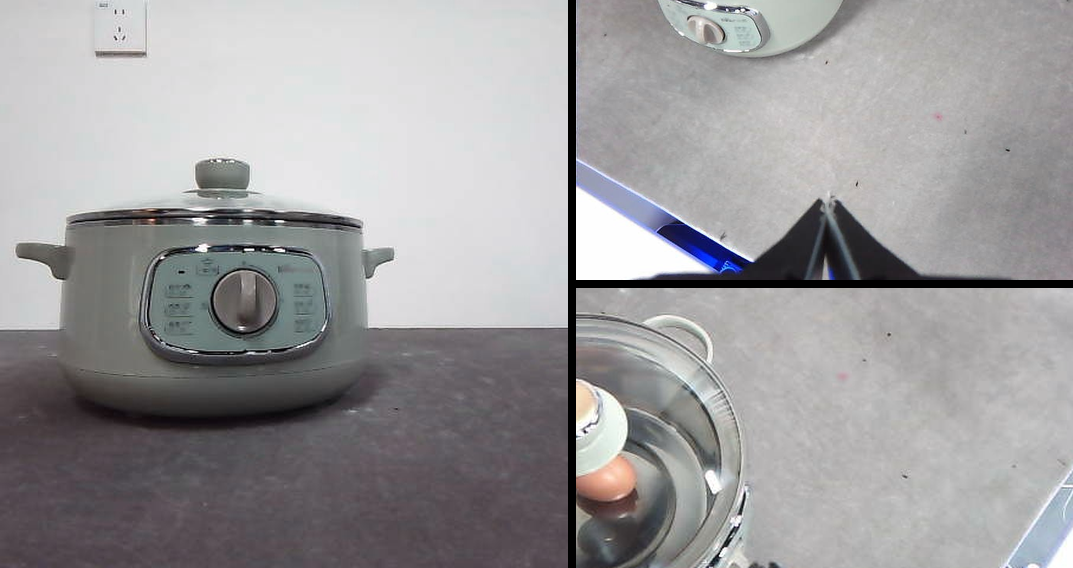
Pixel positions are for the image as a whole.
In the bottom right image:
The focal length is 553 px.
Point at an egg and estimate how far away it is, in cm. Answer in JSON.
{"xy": [608, 479], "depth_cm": 41.9}
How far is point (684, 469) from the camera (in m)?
0.497
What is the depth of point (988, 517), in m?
0.566
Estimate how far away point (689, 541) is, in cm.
38.4
